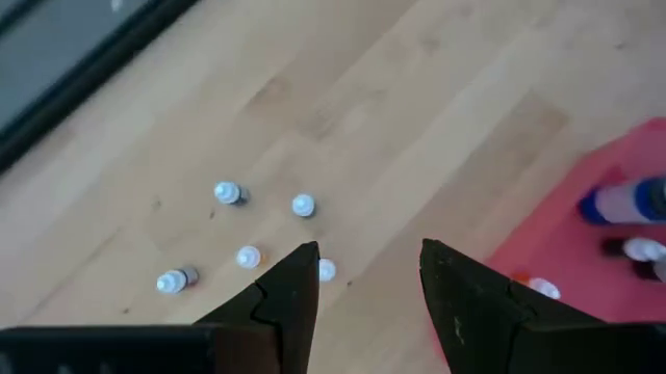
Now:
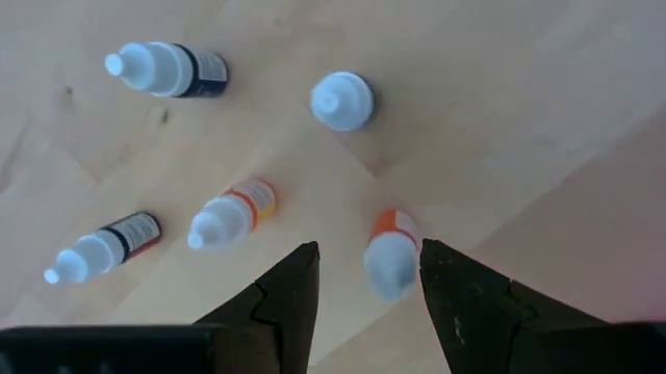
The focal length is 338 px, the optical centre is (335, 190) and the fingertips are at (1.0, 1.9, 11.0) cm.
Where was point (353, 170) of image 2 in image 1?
[306, 236]
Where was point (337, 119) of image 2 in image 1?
[303, 208]
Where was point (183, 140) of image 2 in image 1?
[220, 227]
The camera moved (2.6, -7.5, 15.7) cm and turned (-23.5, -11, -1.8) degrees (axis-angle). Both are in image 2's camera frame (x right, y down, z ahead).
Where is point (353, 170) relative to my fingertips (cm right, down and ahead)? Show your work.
In image 1: (306, 236)
Lens distortion: small
Without the rotation = (306, 236) rotated by (23.5, 11, 1.8) degrees = (373, 94)
Disparity in y = 94 - 170 = -76 px
Pixels from centre = 94 - 190 = -96 px
Depth = (focal length * move down - pixels from centre * move ahead) / disparity = (338 * (-7.5) - (-96) * 15.7) / (-76) = (-2535 - (-1507.2)) / (-76) = -1027.8 / (-76) = 13.5 cm
Right of the camera = (x - centre x) * depth / focal length = (353 - 335) * 13.5 / 338 = 0.7 cm
Down from the camera = (y - centre y) * depth / focal length = (170 - 190) * 13.5 / 338 = -0.8 cm
From the fingertips = (right, down, depth) - fingertips = (0.7, -0.8, 13.5) - (1.0, 1.9, 11.0) = (-0.3, -2.7, 2.5) cm
Between the fingers? no
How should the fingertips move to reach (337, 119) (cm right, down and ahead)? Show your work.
In image 1: (303, 208)
Lens distortion: small
Without the rotation = (303, 208) rotated by (23.5, 11, 1.8) degrees = (371, 63)
Disparity in y = 63 - 119 = -56 px
Pixels from centre = 63 - 190 = -127 px
Depth = (focal length * move down - pixels from centre * move ahead) / disparity = (338 * (-7.5) - (-127) * 15.7) / (-56) = (-2535 - (-1993.9)) / (-56) = -541.1 / (-56) = 9.7 cm
Right of the camera = (x - centre x) * depth / focal length = (337 - 335) * 9.7 / 338 = 0.1 cm
Down from the camera = (y - centre y) * depth / focal length = (119 - 190) * 9.7 / 338 = -2.0 cm
From the fingertips = (right, down, depth) - fingertips = (0.1, -2.0, 9.7) - (1.0, 1.9, 11.0) = (-0.9, -3.9, -1.3) cm
Between the fingers? no
